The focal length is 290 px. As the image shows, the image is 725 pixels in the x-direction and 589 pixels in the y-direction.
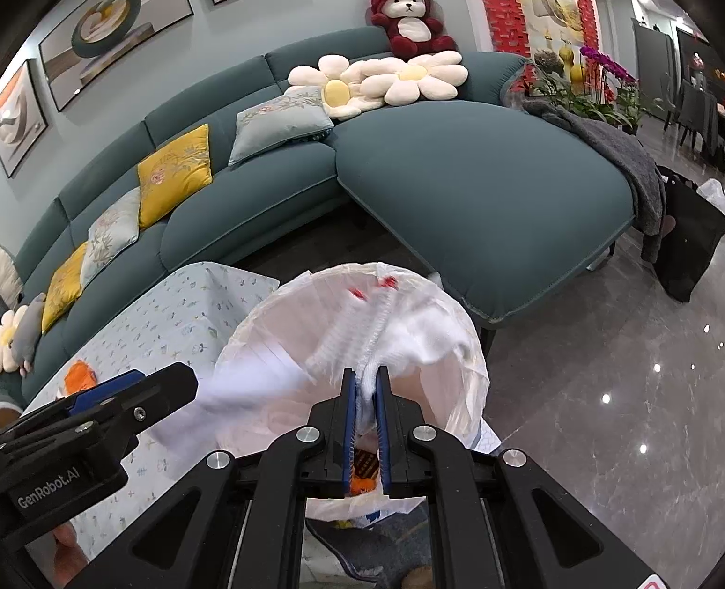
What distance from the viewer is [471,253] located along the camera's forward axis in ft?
1.441

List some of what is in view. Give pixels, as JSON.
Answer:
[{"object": "grey blanket", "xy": [617, 146]}, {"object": "white foam net sleeve", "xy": [364, 338]}]

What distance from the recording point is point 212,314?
401 millimetres

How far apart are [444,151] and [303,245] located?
2.553 ft

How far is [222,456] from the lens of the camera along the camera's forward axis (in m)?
0.064

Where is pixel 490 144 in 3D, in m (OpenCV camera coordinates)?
(0.306, -0.365, 0.587)

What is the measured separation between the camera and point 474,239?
0.441m

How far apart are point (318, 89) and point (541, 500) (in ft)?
4.790

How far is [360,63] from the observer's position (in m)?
1.132

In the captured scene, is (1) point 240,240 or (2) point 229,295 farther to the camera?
(1) point 240,240

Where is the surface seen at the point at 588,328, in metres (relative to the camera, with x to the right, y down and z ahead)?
(0.648, 0.090, 0.642)

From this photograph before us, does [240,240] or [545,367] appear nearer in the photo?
[545,367]

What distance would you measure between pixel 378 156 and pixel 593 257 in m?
0.570

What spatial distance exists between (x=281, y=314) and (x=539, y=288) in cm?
39.4

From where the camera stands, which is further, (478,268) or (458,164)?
(458,164)

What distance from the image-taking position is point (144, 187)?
0.992 metres

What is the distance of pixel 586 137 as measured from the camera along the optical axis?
51.8 centimetres

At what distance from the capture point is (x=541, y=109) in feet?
2.134
